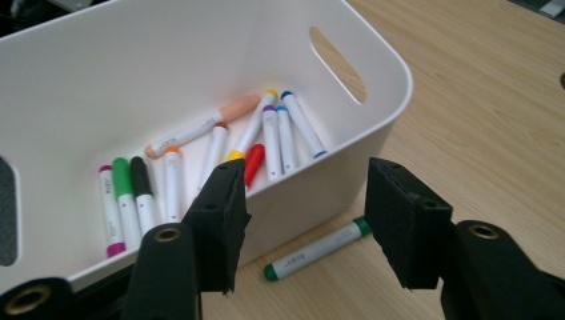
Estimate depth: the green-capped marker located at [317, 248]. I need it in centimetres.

24.3 centimetres

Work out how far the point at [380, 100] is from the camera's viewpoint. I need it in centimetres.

18.9 centimetres

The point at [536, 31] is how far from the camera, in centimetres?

36.6 centimetres

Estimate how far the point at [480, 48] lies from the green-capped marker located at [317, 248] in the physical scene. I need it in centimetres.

32.5 centimetres

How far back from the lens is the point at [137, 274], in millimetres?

58 millimetres

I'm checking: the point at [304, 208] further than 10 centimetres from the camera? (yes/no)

yes

